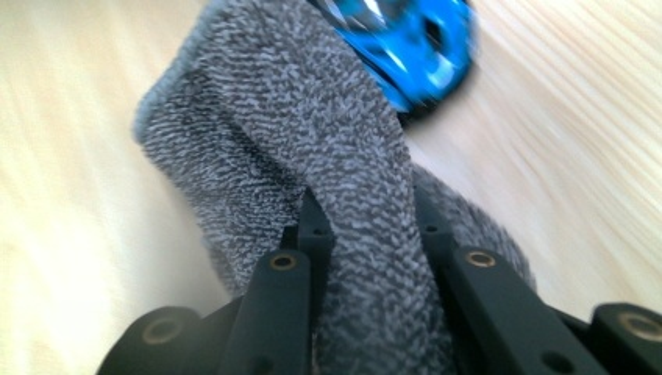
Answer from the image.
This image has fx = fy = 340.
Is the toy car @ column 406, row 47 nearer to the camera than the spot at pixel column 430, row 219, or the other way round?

It looks like the spot at pixel column 430, row 219 is nearer.

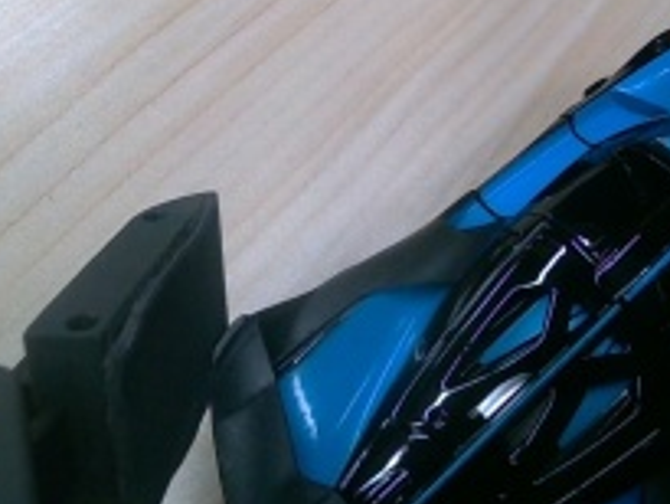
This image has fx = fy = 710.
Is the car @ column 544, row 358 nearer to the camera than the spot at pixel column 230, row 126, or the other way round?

It looks like the car @ column 544, row 358 is nearer.

